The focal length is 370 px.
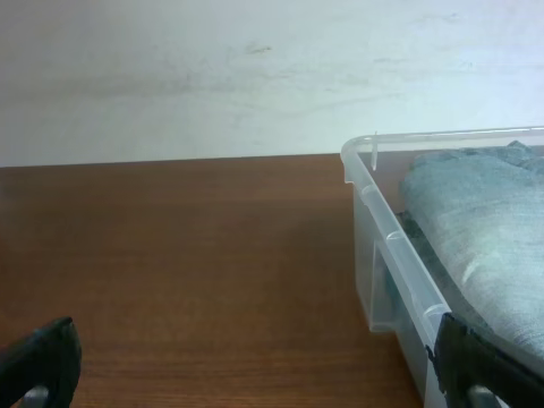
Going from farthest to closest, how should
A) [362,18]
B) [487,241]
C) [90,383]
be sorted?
[362,18] > [90,383] > [487,241]

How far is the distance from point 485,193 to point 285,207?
267mm

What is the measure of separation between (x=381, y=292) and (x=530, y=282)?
115mm

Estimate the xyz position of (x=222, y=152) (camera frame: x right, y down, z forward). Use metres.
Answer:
(-0.085, -0.088, 0.629)

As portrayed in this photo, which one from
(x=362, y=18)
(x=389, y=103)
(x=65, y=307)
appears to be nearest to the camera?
(x=65, y=307)

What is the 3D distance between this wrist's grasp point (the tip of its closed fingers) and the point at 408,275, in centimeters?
10.2

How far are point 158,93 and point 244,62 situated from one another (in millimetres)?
147

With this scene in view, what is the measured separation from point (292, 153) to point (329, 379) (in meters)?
0.417

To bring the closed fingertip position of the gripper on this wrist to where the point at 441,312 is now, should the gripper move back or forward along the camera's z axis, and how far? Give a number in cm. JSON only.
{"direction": "forward", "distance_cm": 5.5}

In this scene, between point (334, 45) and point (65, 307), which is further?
point (334, 45)

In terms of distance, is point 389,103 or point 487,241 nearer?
point 487,241

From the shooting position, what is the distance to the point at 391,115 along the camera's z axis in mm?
592

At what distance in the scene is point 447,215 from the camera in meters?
0.232

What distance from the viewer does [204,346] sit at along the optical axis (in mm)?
297

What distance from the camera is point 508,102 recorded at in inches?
22.72

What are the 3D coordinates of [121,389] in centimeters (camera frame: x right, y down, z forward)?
(-11.1, 13.7, 26.6)

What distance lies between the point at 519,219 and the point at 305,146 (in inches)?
16.72

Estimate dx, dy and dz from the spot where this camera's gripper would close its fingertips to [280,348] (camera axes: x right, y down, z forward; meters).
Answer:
(0.010, 0.081, 0.197)

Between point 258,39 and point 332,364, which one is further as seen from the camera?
point 258,39

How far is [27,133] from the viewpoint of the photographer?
618mm

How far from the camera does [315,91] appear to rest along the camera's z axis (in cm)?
57.6

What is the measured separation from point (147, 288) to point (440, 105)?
1.657 ft

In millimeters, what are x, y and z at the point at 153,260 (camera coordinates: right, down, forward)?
(-129, 61, 397)

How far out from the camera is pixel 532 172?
263mm

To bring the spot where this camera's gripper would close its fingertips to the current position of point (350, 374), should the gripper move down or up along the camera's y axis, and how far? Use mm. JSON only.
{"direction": "down", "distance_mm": 91}

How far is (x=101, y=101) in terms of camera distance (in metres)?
0.589

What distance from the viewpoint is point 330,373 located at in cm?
27.2
